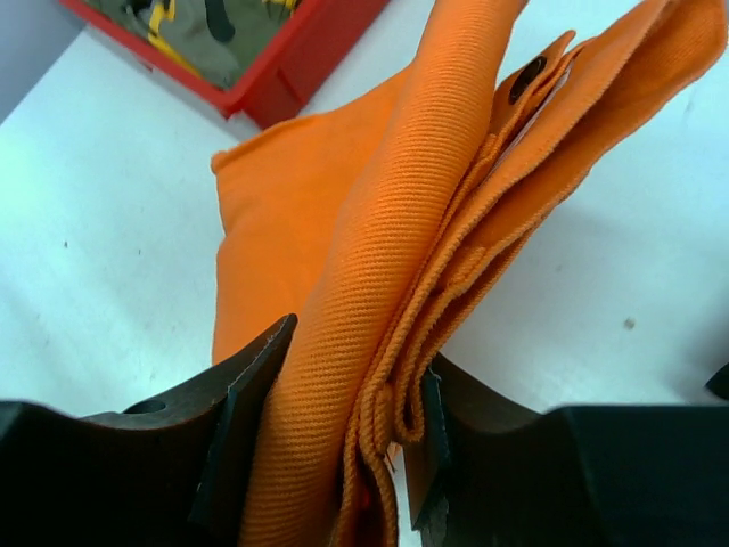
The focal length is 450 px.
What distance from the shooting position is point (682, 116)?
1.012 feet

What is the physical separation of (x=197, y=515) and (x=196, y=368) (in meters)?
0.34

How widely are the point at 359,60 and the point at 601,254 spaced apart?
0.28m

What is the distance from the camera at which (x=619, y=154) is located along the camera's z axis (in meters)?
0.32

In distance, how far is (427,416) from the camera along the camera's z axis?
2.90 inches

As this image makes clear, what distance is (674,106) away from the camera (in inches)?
12.29

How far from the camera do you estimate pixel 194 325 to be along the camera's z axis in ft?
1.28

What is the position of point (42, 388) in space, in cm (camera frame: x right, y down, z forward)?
(-31.4, 10.5, 42.9)

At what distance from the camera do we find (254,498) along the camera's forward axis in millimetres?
87

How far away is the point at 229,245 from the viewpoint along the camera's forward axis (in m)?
0.34

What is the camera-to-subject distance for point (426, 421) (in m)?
0.07

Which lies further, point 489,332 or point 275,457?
point 489,332

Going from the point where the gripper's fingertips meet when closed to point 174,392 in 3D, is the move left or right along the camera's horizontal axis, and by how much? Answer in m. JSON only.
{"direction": "left", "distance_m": 0.030}

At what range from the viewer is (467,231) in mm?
98

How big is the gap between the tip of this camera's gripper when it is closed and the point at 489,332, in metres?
0.19

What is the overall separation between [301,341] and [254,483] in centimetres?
3.0

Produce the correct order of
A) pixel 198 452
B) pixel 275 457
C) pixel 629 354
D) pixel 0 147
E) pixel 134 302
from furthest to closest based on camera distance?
pixel 0 147 → pixel 134 302 → pixel 629 354 → pixel 275 457 → pixel 198 452

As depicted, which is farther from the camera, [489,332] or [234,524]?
[489,332]

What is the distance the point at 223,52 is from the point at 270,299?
26.3 centimetres

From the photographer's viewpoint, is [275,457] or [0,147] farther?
[0,147]

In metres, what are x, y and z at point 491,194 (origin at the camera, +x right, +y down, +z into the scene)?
(0.028, -0.019, 0.097)

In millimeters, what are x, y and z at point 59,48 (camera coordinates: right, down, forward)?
(-417, -317, 603)

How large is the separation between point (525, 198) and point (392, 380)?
0.05m

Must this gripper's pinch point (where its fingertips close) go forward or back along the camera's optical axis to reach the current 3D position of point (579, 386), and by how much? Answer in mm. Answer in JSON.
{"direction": "forward", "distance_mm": 132}

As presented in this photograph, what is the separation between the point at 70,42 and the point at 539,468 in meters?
0.77

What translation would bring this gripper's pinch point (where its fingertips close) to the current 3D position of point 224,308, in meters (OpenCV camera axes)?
(-0.099, 0.004, 0.187)

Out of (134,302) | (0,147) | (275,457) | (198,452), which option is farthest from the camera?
(0,147)
